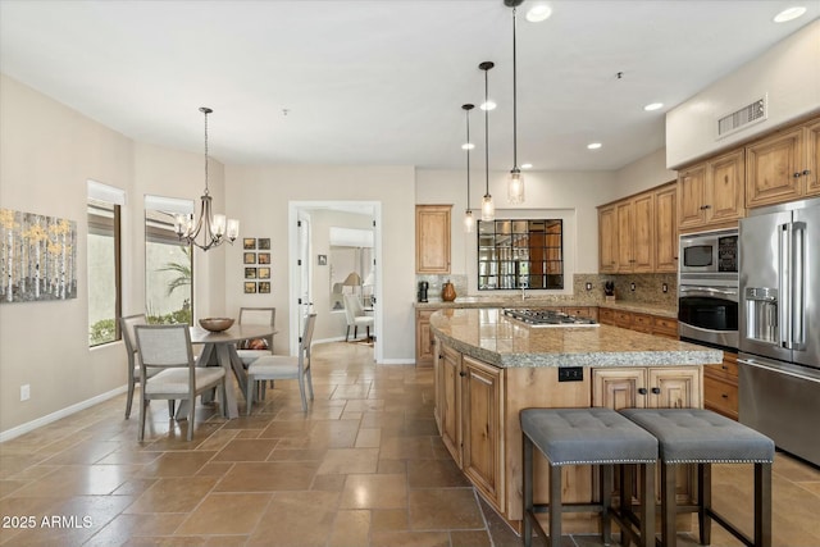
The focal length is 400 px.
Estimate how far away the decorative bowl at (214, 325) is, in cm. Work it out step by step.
Opposite edges: (198, 321), (234, 321)
Physical span ≈ 34.4 cm
Span in pixels = 234 - 198 = 36 px
Distance from the camera = focal length · physical span / span in pixels = 400 · 34.4 / 36 = 382.2 cm
